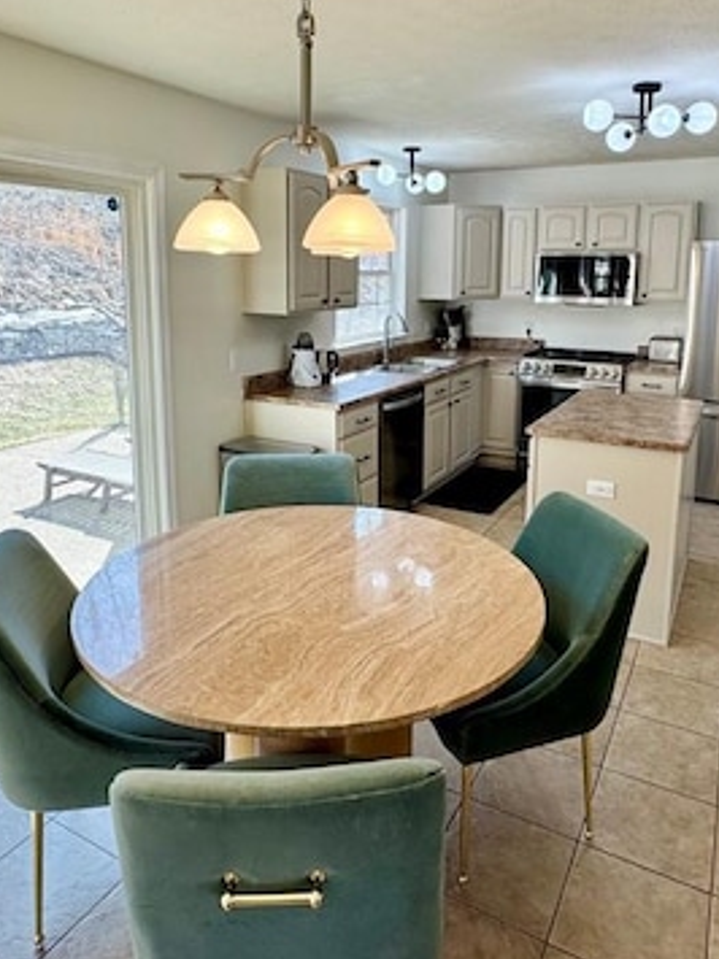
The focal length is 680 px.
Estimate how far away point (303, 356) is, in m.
4.14
